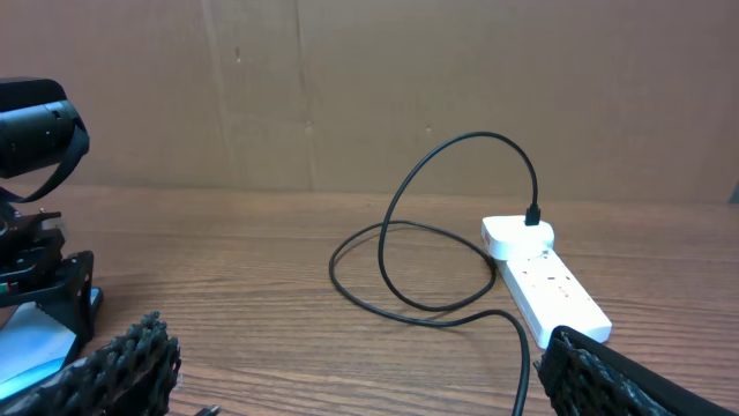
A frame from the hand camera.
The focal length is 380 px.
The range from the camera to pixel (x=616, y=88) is 21 in.
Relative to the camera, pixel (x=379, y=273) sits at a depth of 17 in.
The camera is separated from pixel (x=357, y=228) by 21 in.
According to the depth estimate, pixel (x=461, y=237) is 20 in from the camera.
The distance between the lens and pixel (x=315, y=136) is 24 in.
